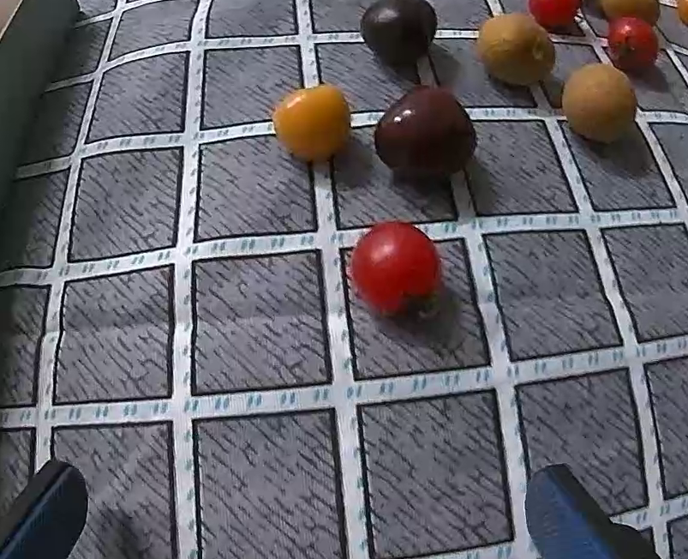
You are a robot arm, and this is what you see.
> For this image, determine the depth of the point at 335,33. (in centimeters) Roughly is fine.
18 centimeters
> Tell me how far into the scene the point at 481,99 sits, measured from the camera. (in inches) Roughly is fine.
7 inches
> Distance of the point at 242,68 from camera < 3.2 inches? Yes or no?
no
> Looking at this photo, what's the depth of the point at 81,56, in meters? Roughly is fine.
0.18 meters
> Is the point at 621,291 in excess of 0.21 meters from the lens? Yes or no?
no
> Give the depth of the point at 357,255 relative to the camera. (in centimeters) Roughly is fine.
12 centimeters
